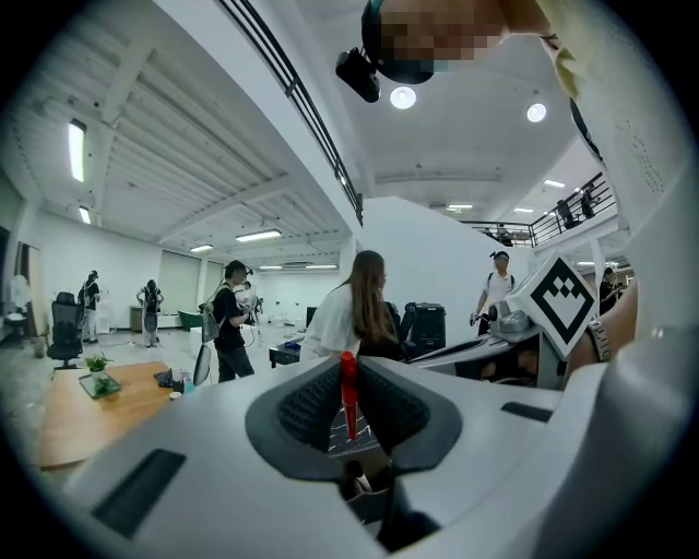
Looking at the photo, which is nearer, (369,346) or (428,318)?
(369,346)

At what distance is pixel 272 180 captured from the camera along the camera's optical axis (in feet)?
6.006

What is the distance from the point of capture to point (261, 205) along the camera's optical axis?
242.0cm

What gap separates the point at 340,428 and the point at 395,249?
367.2 cm

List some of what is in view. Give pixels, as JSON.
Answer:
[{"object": "pen", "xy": [347, 395]}]

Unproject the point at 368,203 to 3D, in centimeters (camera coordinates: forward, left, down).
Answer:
(407.8, -47.0, -198.5)

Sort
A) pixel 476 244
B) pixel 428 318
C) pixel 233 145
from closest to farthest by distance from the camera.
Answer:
pixel 233 145 < pixel 428 318 < pixel 476 244

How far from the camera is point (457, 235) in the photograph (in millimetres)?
3514

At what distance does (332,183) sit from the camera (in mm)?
2041

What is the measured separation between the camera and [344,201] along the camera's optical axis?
2.554m

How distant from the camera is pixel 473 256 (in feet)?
11.118

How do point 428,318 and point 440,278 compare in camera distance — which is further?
point 440,278

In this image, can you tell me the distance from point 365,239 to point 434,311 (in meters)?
2.271

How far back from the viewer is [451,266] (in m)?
3.458

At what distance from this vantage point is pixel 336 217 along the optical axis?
2450mm

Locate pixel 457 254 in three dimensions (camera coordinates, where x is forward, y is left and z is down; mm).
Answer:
(3463, -2497, -572)

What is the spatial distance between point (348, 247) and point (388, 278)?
121.1 centimetres

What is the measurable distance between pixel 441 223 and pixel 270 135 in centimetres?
389.1
